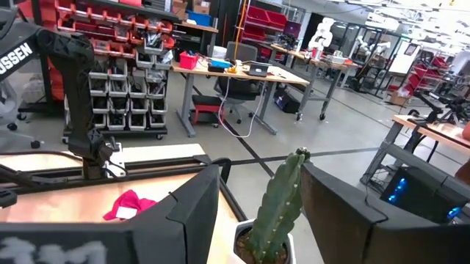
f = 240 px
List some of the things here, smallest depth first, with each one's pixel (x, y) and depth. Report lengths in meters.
- green cactus: [281, 203], 0.394 m
- pink cloth: [130, 199], 0.600 m
- wooden desk: [89, 204], 0.629 m
- wooden desk: [449, 135], 1.999 m
- red storage bin: [187, 61], 2.309 m
- red step stool: [202, 103], 2.849 m
- wooden desk: [275, 74], 2.975 m
- black office chair: [240, 92], 3.121 m
- white robot: [322, 38], 3.419 m
- blue storage bin: [201, 19], 4.617 m
- red storage bin: [438, 61], 4.809 m
- red storage bin: [255, 15], 5.047 m
- red storage bin: [250, 31], 5.122 m
- red storage bin: [276, 20], 5.202 m
- white robot: [381, 48], 5.305 m
- cardboard box: [396, 100], 5.415 m

